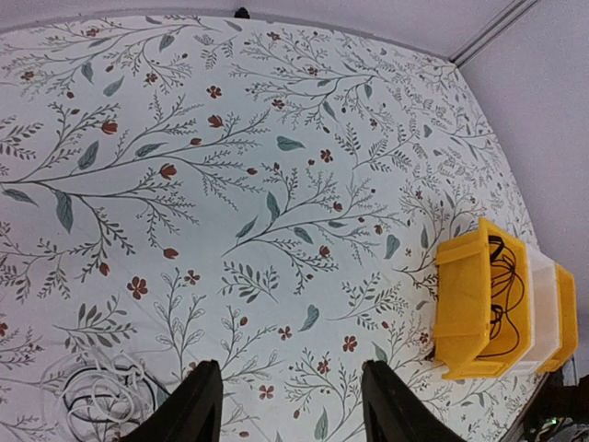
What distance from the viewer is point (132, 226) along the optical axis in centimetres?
23.6

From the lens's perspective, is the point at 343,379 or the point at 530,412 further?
the point at 530,412

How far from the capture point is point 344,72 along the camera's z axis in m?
0.42

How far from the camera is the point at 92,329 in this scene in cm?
19.6

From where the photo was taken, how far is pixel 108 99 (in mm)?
259

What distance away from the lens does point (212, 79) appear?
12.43 inches

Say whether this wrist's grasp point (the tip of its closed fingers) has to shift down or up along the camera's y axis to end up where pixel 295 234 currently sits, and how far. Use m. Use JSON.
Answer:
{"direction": "up", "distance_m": 0.035}

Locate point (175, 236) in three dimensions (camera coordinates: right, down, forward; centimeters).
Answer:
(-9.7, 1.6, 24.9)

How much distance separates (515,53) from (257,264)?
2.421 feet

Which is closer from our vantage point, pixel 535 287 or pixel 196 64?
pixel 196 64

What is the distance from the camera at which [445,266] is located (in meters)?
0.35

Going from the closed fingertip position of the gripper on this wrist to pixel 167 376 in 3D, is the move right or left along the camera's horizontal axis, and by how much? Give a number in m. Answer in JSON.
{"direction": "left", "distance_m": 0.096}

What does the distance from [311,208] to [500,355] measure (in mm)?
307

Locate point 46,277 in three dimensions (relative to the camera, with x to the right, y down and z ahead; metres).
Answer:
(-0.193, 0.048, 0.192)

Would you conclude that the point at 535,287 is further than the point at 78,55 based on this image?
Yes

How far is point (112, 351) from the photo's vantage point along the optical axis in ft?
0.65

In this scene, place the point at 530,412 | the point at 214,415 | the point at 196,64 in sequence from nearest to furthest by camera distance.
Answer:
the point at 214,415
the point at 196,64
the point at 530,412

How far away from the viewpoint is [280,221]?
0.29 metres

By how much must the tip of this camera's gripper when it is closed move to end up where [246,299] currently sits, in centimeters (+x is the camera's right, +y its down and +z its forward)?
(-3.9, 1.8, 16.3)

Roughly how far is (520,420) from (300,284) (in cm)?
47.9

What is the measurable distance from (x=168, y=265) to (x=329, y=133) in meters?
0.23

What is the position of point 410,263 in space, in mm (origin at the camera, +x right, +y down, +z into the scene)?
(139, 55, 346)

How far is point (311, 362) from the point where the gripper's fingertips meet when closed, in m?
0.18

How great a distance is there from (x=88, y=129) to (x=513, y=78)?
0.81 meters

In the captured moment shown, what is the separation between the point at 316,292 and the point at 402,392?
8.50 inches

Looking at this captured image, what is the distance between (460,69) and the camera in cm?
66.9

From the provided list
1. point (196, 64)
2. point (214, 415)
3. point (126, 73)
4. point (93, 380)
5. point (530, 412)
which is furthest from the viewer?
point (530, 412)
